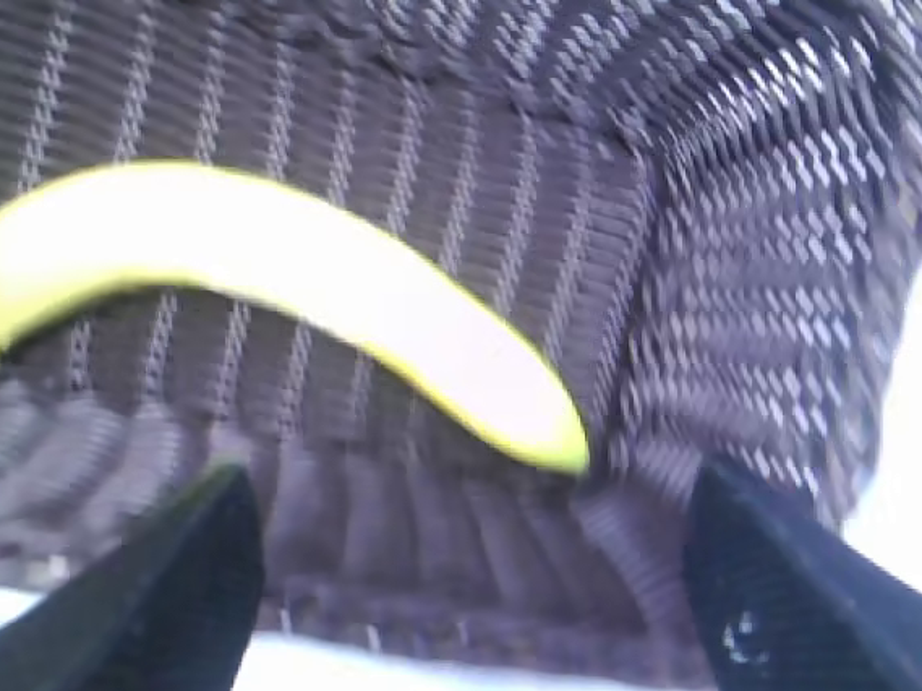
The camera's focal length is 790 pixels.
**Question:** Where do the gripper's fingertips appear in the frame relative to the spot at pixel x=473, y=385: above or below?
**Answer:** Below.

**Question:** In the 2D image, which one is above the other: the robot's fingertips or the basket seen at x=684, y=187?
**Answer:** The basket seen at x=684, y=187.

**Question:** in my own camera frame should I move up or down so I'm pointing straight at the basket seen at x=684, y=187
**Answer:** Up.

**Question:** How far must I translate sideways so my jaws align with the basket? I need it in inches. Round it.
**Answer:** Right by 3 inches.

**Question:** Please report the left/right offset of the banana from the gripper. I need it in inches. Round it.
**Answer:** Left by 4 inches.

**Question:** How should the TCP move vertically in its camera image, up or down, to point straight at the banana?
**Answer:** Up.

